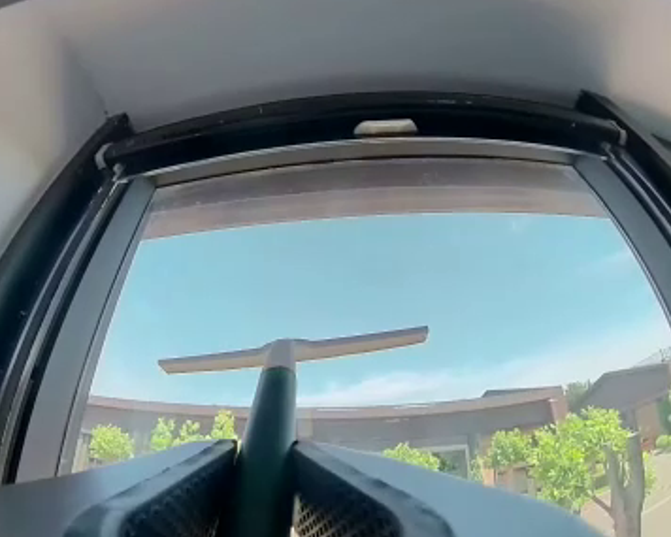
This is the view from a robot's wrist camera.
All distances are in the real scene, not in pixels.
The segment joining the point at (157,183) and the point at (212,187) has a length of 0.103 m.
The difference in camera distance, the point at (157,183) minus the point at (345,113), is 0.086 m.
For the point at (19,206) versus the point at (29,343), the deeper object is the point at (19,206).
Looking through the camera, the point at (212,187) is about 0.454 m away.
In the real scene, the point at (19,206) and the point at (29,343) are separated by 0.195 m, point to point.
The z-distance from the camera to the point at (236,112) is 0.350 m.
The camera sees the point at (351,61) at a depth of 0.422 m.
